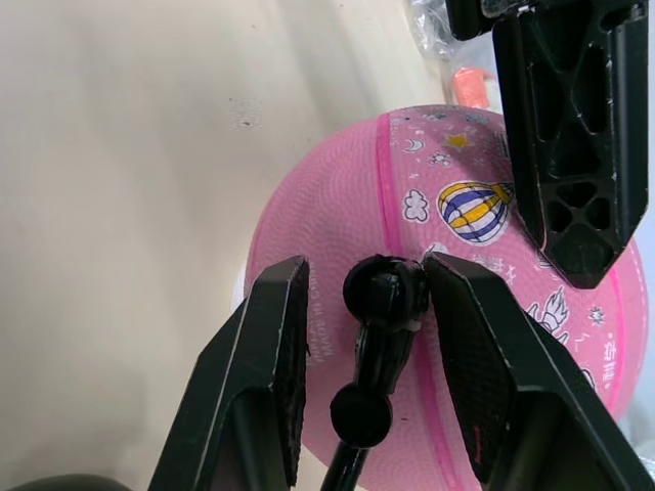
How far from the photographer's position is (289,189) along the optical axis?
0.137 m

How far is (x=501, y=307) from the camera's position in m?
0.068

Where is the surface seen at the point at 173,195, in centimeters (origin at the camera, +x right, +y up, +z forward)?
(-8.7, 2.6, 22.1)

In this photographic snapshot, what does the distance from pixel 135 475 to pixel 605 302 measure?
19.0cm

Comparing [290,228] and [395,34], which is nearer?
[290,228]

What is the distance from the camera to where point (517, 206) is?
11.3 centimetres

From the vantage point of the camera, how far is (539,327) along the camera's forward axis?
6.5 centimetres

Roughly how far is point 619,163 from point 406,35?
1.724ft

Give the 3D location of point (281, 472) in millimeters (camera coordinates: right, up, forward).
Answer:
(-8, -39, 68)

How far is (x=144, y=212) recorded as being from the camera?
20.6cm

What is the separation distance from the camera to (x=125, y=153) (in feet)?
0.685

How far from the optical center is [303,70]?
34.8cm

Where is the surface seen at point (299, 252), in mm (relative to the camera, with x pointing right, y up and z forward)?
(-9, -3, 120)

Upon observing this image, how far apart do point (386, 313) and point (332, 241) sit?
0.033 metres

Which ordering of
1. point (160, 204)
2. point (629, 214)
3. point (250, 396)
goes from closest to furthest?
1. point (250, 396)
2. point (629, 214)
3. point (160, 204)

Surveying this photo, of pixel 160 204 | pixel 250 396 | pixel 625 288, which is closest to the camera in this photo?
pixel 250 396

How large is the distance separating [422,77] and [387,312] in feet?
1.723

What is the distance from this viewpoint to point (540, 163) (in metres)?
0.101

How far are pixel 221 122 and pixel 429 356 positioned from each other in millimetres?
219

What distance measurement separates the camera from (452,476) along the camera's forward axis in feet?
0.336

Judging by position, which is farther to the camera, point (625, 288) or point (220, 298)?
point (220, 298)

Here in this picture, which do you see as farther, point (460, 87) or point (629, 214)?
point (460, 87)
